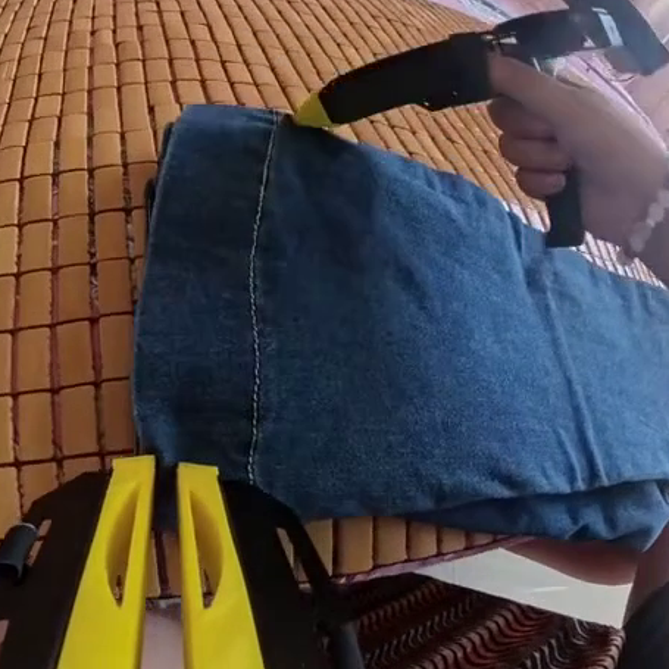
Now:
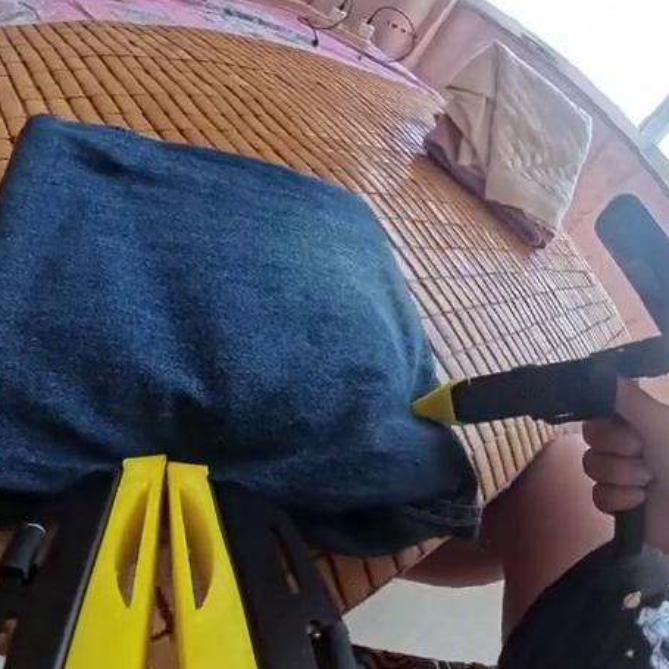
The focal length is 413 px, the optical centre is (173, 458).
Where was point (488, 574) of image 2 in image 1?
[618, 572]
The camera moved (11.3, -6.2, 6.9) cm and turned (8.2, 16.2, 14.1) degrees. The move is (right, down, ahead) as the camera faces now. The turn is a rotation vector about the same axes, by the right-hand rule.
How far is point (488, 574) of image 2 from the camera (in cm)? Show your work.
Same point in image 1: (618, 572)
Lens distortion: too large to triangulate
Depth ≈ 37.9 cm
